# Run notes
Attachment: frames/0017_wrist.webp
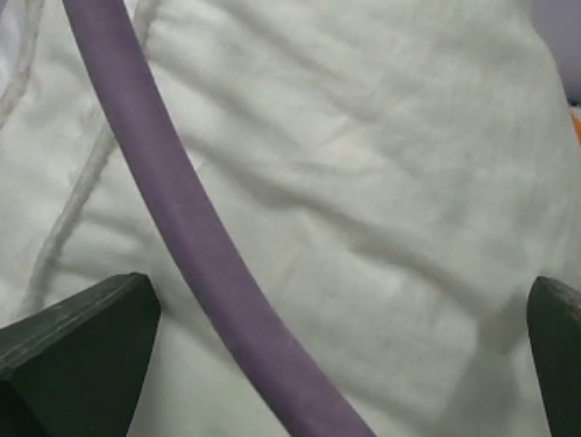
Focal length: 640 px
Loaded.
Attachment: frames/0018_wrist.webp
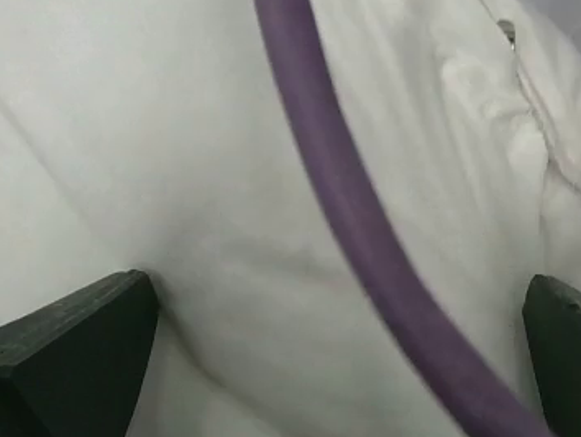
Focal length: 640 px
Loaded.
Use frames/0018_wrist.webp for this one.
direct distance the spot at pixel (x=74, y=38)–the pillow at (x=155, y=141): 33 millimeters
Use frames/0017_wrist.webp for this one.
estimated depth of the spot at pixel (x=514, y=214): 160 millimeters
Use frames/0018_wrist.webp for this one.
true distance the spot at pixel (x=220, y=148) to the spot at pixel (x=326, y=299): 42 millimeters
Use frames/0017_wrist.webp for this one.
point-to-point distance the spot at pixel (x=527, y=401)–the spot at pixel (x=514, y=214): 48 millimeters
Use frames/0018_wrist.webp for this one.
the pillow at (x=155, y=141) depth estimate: 149 millimeters
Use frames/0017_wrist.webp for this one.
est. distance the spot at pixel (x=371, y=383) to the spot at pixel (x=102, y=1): 94 millimeters
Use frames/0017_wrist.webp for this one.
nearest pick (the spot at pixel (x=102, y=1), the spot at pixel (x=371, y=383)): the spot at pixel (x=102, y=1)
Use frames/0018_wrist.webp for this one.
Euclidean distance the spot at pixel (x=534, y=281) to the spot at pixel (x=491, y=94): 43 millimeters
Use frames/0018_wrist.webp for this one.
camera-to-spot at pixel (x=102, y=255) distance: 156 millimeters
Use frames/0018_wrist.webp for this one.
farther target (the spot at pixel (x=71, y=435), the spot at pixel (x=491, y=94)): the spot at pixel (x=491, y=94)
